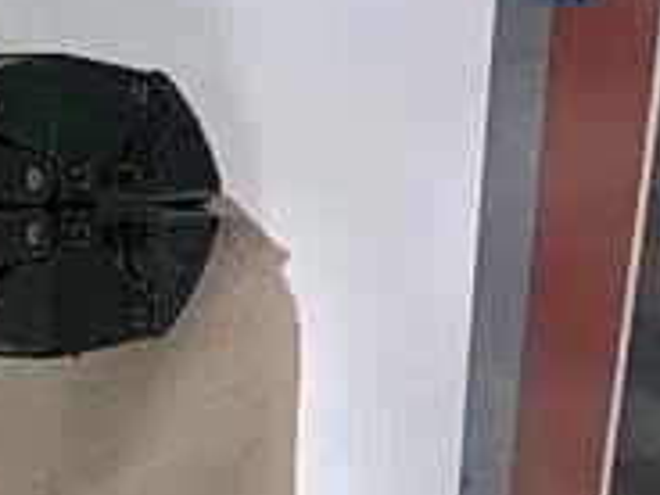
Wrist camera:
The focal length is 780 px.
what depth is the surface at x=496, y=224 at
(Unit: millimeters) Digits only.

2143

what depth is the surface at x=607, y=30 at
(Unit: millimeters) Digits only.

2385

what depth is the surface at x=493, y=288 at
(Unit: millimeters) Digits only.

2198

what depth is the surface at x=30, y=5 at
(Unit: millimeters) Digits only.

297

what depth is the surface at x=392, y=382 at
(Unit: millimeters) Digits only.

513

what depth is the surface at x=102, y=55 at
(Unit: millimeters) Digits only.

320

